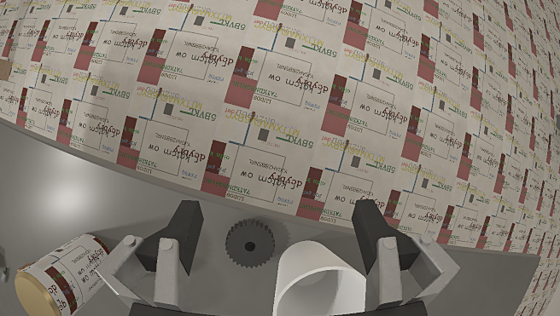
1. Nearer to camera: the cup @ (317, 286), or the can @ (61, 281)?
The can is closest.
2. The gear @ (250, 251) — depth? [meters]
I'd estimate 0.243 m.
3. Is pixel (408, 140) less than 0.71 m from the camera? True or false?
False
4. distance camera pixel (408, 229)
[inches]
42.1 in, roughly.
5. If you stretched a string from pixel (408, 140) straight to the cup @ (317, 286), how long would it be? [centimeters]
My estimate is 97.3 cm.
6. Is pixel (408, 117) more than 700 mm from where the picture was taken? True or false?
True
